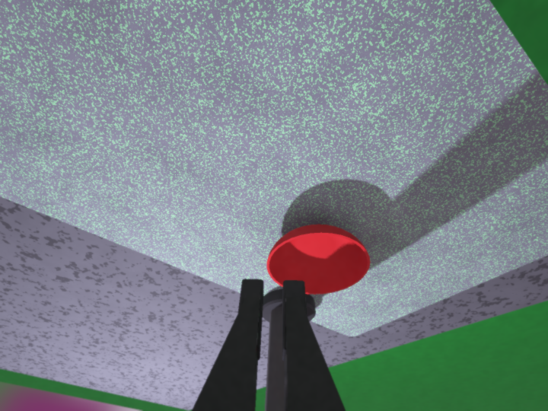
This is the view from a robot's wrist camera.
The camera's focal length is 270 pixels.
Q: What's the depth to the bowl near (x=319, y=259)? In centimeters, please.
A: It's roughly 36.3 centimeters from the lens.
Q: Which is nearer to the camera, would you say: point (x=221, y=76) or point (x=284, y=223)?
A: Point (x=221, y=76), it seems.
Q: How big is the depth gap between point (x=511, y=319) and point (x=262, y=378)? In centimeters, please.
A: Depth difference is 96.1 centimeters.
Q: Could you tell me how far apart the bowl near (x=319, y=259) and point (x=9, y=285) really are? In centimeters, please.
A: ~50.7 centimeters
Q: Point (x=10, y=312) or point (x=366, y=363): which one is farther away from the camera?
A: Looks like point (x=366, y=363).
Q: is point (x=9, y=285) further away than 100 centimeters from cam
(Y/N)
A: N
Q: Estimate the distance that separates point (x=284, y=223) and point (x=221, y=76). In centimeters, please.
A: I get 17.5 centimeters.
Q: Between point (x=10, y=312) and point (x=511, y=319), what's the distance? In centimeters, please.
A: Around 234.7 centimeters.
